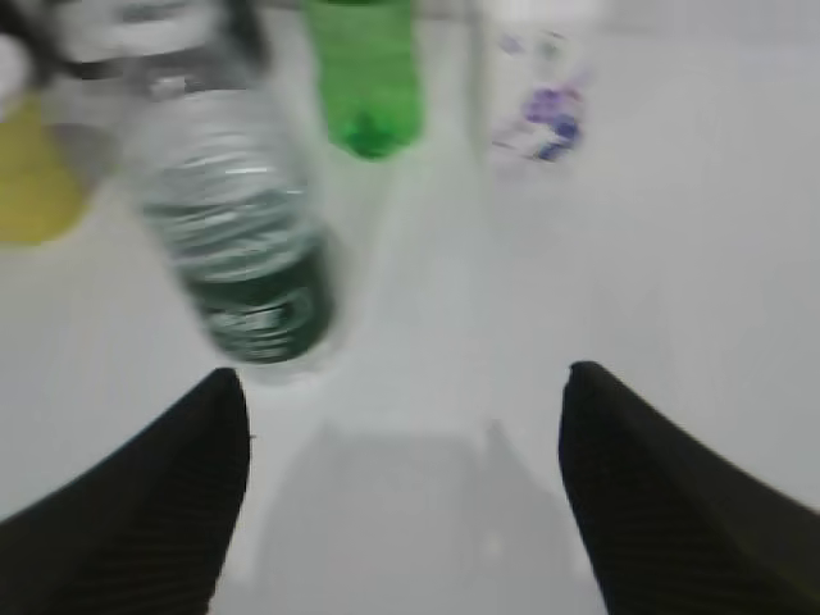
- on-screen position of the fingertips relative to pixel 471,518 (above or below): Above.
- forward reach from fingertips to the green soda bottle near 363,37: 0.215m.
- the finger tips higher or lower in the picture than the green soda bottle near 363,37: Lower.
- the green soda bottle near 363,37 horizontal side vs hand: Left.
